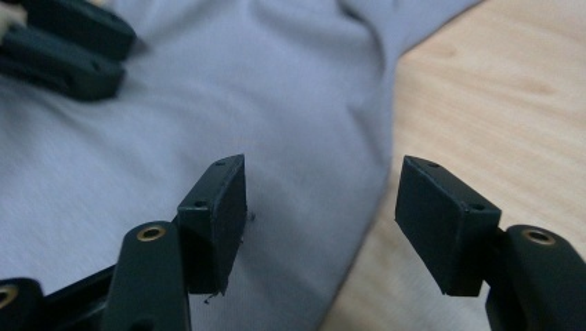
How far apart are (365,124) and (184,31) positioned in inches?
4.52

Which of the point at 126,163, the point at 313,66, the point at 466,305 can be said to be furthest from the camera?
the point at 313,66

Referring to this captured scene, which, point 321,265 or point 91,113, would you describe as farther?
point 91,113

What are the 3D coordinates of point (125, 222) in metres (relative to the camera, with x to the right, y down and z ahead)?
(-0.063, 0.022, 0.112)

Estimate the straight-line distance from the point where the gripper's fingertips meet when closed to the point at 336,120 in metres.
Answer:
0.041

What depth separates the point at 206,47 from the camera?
0.532 ft

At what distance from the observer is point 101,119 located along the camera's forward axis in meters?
0.137

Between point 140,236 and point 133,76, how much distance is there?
0.117 metres

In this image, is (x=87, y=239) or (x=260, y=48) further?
(x=260, y=48)

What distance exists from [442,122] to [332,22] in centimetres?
8.1

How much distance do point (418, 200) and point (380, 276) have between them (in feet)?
0.118

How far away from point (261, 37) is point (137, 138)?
8.5cm

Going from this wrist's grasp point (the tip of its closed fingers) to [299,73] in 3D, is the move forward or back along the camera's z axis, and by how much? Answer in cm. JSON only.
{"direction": "forward", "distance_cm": 4.3}

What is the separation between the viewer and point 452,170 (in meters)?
0.128

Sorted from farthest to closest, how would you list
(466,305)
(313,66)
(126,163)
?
1. (313,66)
2. (126,163)
3. (466,305)

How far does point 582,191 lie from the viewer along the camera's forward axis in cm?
12.4

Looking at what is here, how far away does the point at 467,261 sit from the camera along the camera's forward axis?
6.9 centimetres

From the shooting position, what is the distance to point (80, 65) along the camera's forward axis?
0.396ft

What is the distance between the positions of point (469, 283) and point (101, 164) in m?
0.136

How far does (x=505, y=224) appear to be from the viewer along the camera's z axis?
116 millimetres

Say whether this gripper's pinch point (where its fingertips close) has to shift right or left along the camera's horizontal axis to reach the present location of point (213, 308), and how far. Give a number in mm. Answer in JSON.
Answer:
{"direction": "left", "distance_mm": 35}

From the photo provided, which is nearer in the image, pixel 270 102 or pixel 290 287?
pixel 290 287

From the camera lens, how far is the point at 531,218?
0.117 meters

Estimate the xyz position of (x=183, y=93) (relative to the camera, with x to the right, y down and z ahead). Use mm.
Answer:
(-53, -35, 146)

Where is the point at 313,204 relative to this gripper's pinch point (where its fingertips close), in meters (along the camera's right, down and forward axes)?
(-0.001, 0.009, 0.006)

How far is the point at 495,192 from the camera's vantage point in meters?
0.123

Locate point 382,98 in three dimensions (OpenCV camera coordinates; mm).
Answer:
(43, -32, 145)
